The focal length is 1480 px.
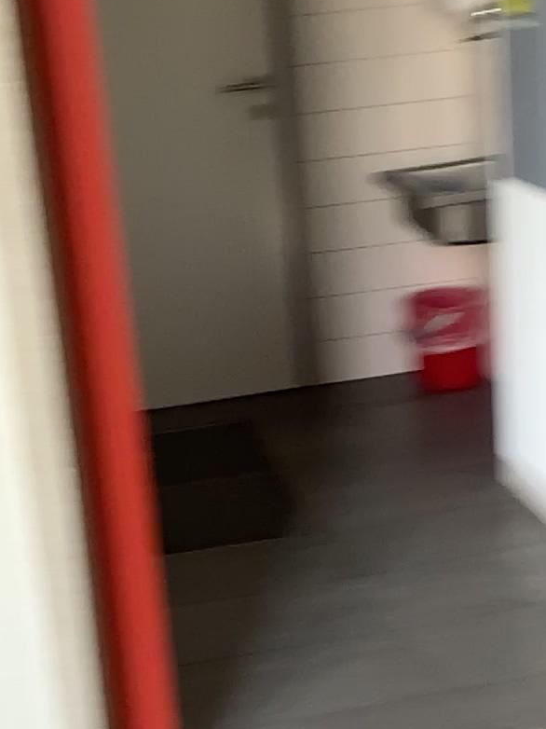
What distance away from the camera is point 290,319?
4.91 metres

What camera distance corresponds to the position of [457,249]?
16.0 feet

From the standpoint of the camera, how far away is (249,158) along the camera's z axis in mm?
4726

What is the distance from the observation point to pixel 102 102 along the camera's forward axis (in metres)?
4.41

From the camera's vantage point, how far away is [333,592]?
3.42 metres

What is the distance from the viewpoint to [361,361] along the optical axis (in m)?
4.97

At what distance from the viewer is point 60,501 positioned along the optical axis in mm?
2330

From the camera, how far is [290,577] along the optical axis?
352 centimetres

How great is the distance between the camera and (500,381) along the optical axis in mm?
4134
